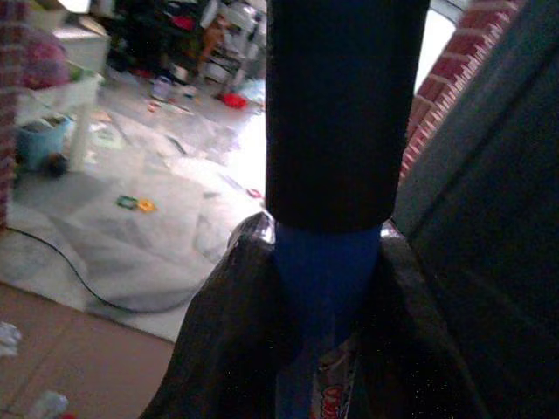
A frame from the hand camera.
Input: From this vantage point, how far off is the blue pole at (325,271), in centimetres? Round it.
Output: 6
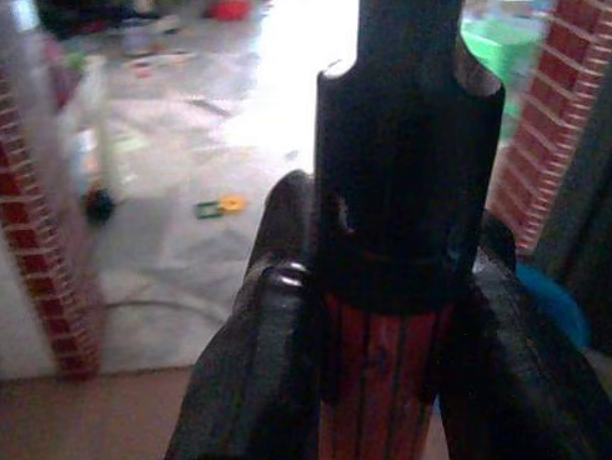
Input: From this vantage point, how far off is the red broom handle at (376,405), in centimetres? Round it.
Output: 8
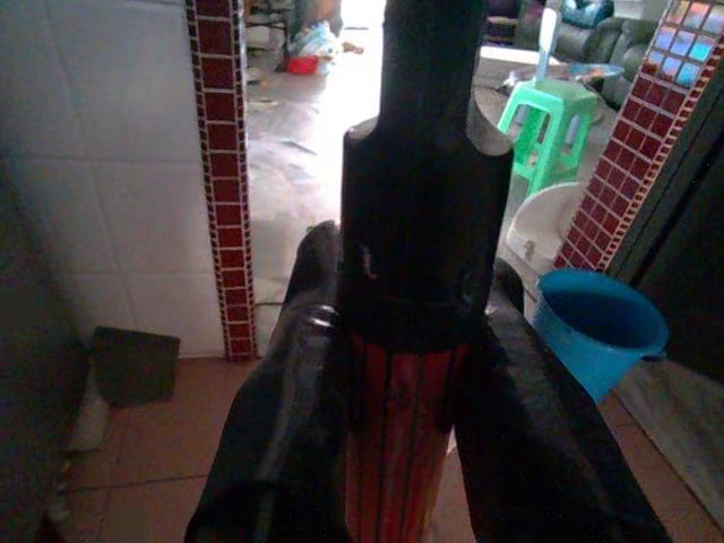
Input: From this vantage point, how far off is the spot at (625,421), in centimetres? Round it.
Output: 105
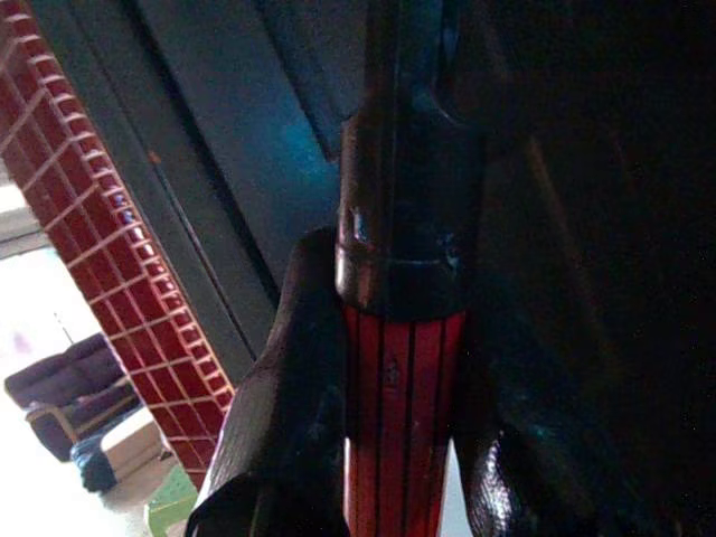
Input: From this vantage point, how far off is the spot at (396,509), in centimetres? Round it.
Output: 8
